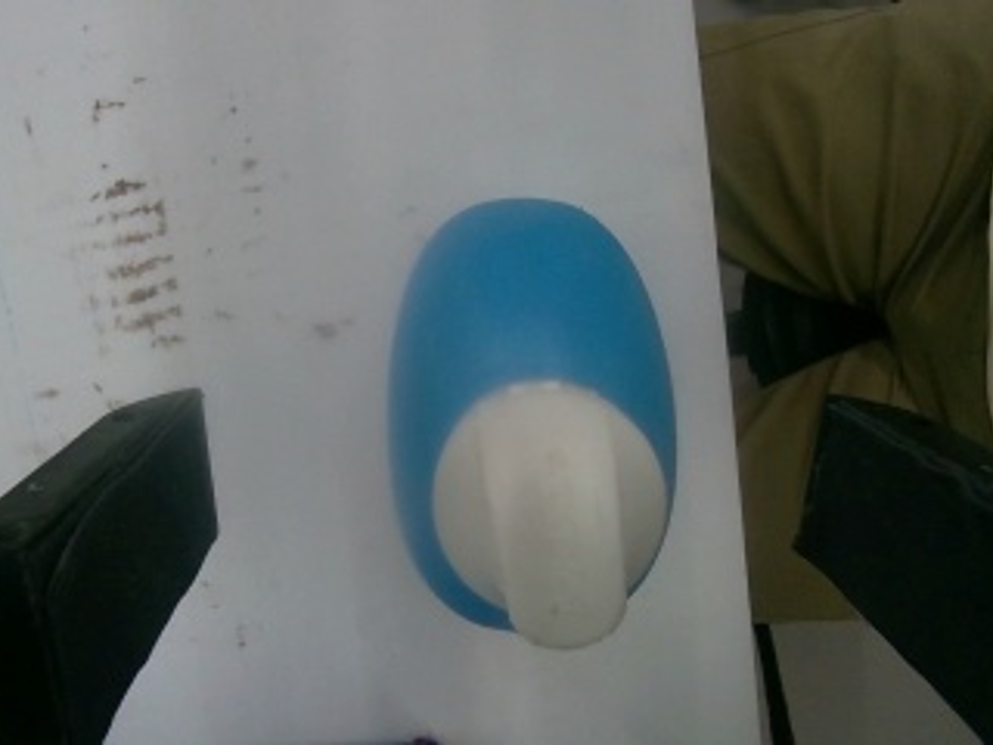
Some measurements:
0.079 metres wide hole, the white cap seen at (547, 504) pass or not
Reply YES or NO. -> YES.
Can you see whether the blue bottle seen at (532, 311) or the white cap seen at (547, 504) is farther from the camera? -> The blue bottle.
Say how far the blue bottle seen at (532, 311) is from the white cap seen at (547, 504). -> About 37 millimetres.
